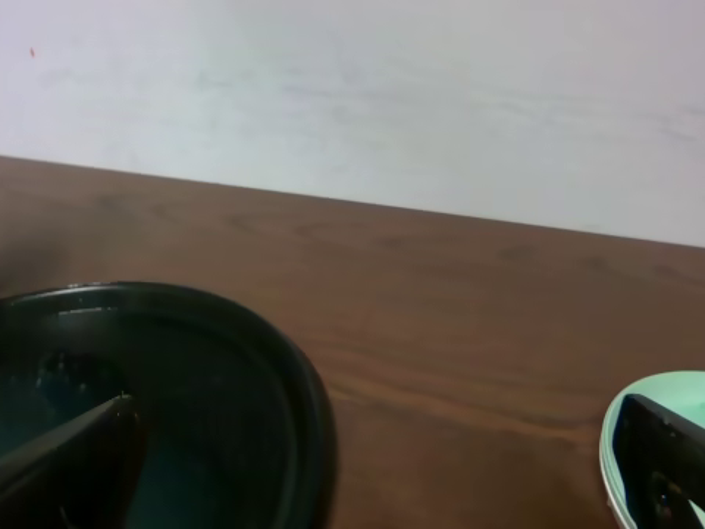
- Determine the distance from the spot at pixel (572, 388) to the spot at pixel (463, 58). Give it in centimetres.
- About 35 cm, straight-line.
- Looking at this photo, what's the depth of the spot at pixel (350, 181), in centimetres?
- It's roughly 62 cm from the lens.
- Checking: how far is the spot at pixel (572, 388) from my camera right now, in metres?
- The depth is 0.34 m.
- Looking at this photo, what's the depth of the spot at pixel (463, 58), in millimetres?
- 504 mm.
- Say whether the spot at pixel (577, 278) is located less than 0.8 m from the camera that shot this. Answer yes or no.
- yes
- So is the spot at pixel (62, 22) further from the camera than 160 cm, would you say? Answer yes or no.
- no
